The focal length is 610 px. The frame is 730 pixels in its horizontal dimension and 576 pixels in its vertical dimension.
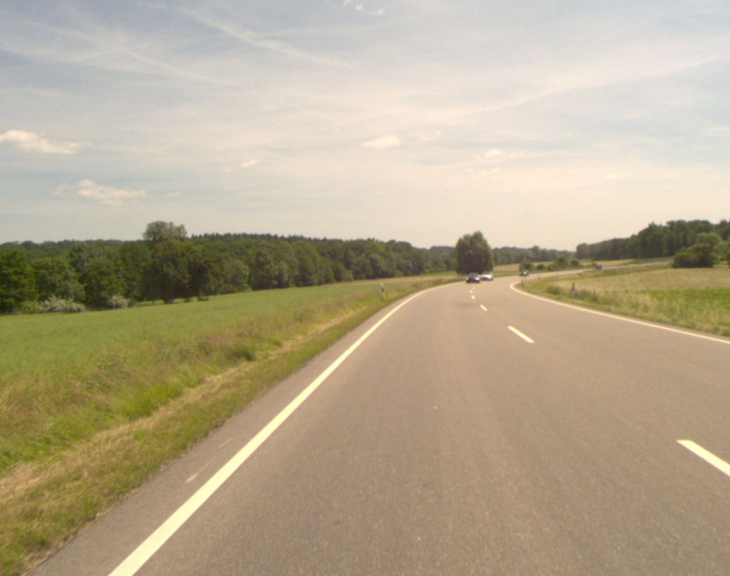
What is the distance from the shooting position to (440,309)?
90.0ft

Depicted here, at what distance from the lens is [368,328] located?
1884 cm

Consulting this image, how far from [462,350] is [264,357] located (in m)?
4.93

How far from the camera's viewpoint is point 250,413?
7767mm

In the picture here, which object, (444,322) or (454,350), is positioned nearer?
(454,350)

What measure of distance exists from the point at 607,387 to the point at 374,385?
3376mm

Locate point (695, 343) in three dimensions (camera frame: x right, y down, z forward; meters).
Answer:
(7.32, 1.22, 12.83)

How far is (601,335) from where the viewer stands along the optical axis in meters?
15.0

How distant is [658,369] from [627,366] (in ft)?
1.77

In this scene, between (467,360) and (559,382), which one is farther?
(467,360)

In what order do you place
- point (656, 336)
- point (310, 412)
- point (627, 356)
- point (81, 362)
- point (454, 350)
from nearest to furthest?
point (310, 412) < point (627, 356) < point (454, 350) < point (656, 336) < point (81, 362)

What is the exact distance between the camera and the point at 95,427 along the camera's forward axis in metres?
8.52

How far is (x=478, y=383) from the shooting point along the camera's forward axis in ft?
29.9

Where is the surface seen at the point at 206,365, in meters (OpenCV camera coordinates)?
(-3.25, 1.61, 13.32)

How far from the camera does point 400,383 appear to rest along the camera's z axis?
9404mm

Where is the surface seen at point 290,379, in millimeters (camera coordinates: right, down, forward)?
(-1138, 1463, 10077)

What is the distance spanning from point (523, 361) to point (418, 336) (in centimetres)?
506

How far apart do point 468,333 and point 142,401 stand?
9394 mm

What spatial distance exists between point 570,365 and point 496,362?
131cm

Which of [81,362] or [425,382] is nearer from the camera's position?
[425,382]

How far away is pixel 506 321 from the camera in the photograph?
19.9m

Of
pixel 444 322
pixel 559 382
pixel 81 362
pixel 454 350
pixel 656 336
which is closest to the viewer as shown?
pixel 559 382

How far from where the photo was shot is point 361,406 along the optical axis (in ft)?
25.9
